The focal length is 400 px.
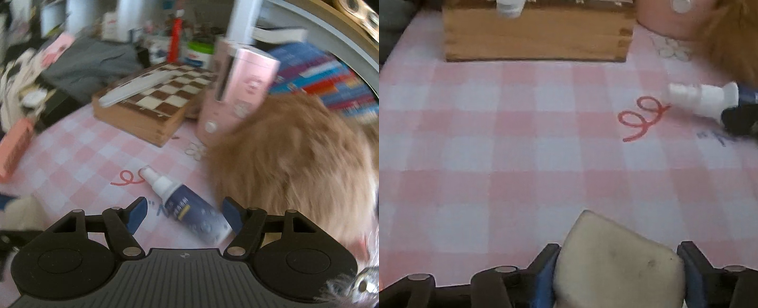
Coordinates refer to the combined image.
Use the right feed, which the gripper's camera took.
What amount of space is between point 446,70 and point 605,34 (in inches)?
4.79

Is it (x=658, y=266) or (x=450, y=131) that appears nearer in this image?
(x=658, y=266)

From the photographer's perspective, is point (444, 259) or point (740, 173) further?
point (740, 173)

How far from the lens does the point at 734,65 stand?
295mm

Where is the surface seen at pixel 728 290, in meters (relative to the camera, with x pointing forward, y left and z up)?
(0.095, -0.041, -0.036)

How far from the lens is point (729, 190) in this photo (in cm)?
22.6

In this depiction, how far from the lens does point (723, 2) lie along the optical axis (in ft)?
1.028

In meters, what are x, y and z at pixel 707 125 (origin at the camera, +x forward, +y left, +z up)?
(0.266, -0.097, 0.020)

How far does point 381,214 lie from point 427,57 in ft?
0.478

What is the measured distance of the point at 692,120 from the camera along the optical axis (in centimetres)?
26.9

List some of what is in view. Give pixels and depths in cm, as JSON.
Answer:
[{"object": "pink checked desk mat", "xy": [494, 150], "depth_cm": 23.3}, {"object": "wooden chessboard box", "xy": [539, 0], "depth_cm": 27.5}]

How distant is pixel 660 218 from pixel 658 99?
104mm

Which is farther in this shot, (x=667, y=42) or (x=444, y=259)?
(x=667, y=42)

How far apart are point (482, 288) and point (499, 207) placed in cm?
11.6

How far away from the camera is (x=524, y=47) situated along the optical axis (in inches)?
11.35

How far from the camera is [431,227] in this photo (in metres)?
0.193

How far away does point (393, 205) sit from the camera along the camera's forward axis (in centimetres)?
19.9

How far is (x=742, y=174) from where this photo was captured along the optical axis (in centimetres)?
23.7
